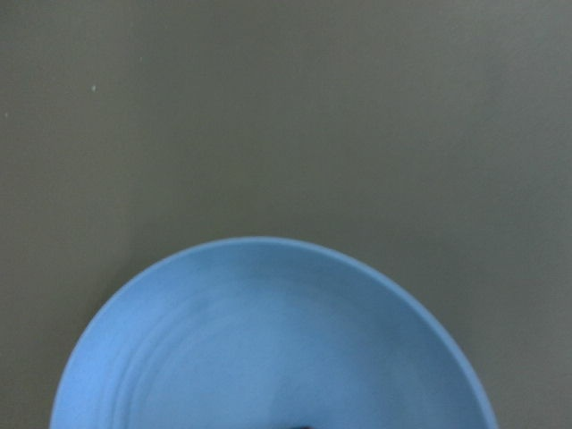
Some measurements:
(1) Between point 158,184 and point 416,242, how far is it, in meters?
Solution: ~0.151m.
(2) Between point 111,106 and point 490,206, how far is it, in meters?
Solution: ~0.225m.
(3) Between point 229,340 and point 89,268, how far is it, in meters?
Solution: ~0.099m.
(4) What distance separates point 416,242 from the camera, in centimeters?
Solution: ~21.4cm.
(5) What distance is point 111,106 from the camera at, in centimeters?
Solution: ~25.5cm.
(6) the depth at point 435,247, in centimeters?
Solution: ~21.2cm.
